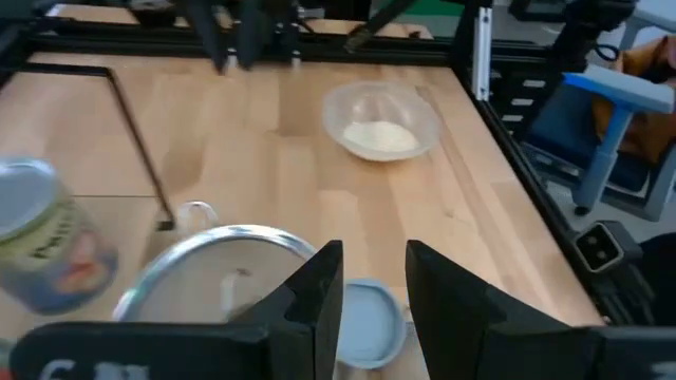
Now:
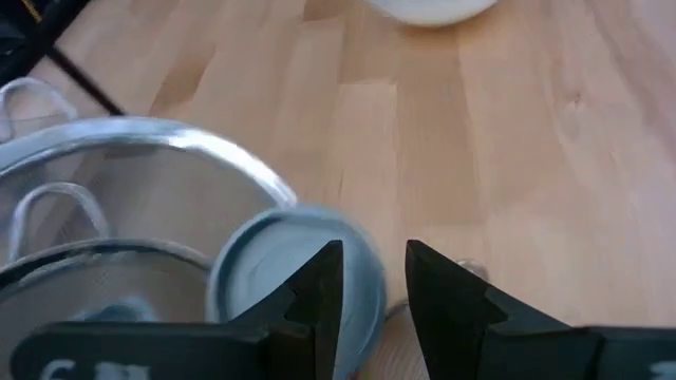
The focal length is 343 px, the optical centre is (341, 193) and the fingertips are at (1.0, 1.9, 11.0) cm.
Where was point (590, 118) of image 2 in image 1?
[458, 227]
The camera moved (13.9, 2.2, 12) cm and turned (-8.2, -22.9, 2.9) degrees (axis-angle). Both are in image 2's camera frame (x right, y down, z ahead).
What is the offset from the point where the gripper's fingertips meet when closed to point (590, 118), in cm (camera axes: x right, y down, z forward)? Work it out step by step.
Same point in image 1: (458, 227)
Lens distortion: small
Without the rotation = (458, 227) rotated by (8.2, 22.9, -2.9) degrees = (647, 168)
Shift in x = 647 - 590 = 57 px
Pixels from centre = 647 - 341 = 306 px
Depth = (focal length * move right - pixels from centre * move ahead) / shift = (343 * 13.9 - 306 * 12) / 57 = (4767.7 - 3672) / 57 = 1095.7 / 57 = 19.2 cm
Right of the camera ≈ 14.2 cm
Down from the camera ≈ -4.3 cm
Offset = (right, down, depth) - fingertips = (14.2, -4.3, 19.2) - (1.0, 1.9, 11.0) = (13.2, -6.2, 8.2) cm
Is that point where the fingertips would close? no
